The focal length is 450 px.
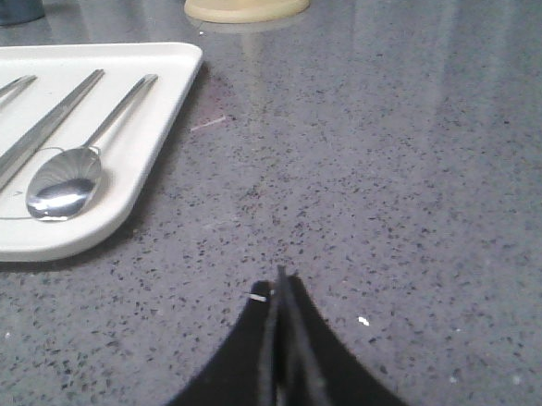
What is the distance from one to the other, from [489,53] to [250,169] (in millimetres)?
253

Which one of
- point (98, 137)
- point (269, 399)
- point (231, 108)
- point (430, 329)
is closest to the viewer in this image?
point (269, 399)

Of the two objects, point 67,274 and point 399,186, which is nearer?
point 67,274

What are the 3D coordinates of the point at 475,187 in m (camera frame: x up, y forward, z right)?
(0.008, 0.231, 0.103)

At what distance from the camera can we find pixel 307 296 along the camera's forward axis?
0.103 metres

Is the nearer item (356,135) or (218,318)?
(218,318)

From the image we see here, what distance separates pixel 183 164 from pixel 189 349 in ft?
0.412

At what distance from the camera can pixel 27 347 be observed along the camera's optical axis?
0.168m

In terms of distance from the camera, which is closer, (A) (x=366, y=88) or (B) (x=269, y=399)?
(B) (x=269, y=399)

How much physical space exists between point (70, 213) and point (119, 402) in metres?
0.108

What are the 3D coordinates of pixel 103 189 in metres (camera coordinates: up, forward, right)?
(0.007, 0.244, -0.090)

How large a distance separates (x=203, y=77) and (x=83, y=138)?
0.118 m

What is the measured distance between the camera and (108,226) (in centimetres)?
20.2

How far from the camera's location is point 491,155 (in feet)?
0.832

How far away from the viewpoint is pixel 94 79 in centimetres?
36.5

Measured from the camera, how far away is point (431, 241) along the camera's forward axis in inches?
7.91

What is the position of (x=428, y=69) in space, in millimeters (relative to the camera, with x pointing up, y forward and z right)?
(105, 357, 124)

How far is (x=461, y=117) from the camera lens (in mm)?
290

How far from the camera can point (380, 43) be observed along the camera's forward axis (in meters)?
0.411

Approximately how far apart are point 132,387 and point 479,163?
0.664 ft

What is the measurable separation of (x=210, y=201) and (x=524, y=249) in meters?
0.145

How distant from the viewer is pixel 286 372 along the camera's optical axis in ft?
0.297

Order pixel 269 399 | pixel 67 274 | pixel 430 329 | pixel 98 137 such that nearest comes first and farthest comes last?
pixel 269 399
pixel 430 329
pixel 67 274
pixel 98 137
